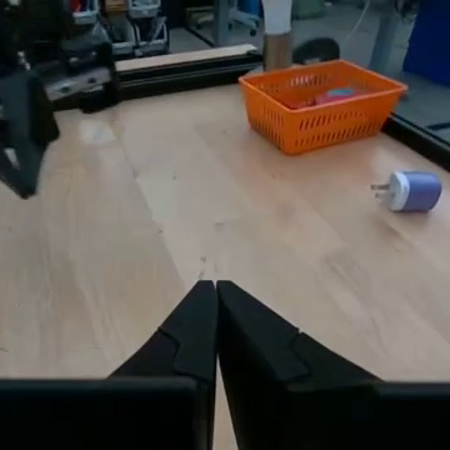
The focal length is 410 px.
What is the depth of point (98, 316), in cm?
28.2
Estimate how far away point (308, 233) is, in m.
0.343
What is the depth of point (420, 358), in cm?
24.6
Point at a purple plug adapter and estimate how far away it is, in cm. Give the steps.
Location: (410, 193)
Edges: (406, 170), (406, 211)
Span in the image = 211 − 170 = 41 px
True span ≈ 3.6 cm
Depth = focal length × true span ÷ span in the image = 410 × 3.6 ÷ 41 = 36.0 cm
